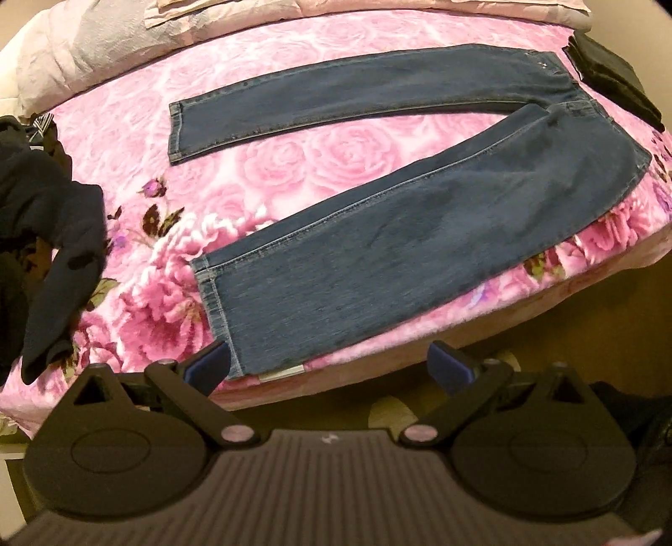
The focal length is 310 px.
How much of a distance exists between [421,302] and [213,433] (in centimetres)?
29.8

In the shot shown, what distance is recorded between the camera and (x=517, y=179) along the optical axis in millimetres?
379

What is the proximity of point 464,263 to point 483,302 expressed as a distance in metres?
0.052

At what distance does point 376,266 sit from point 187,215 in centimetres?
25.4

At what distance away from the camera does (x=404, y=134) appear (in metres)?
0.421

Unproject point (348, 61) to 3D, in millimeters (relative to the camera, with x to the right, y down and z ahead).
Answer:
(26, -389, 473)

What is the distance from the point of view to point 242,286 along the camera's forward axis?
13.53 inches

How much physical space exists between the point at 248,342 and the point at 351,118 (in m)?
0.348

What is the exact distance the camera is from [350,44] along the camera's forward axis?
1.668ft

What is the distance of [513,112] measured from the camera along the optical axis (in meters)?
0.428

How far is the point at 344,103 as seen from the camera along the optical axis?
43.8 cm

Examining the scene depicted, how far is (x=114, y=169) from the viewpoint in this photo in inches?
16.47

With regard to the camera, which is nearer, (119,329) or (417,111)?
(119,329)

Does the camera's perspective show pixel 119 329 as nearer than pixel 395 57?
Yes

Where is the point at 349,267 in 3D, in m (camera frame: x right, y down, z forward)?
(0.018, -0.009, 0.348)

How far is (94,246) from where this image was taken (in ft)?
1.143

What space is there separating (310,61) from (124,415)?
612 mm

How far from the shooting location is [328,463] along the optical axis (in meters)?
0.055

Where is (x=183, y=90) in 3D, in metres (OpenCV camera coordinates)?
(-0.291, -0.360, 0.476)

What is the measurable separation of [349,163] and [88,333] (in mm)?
429
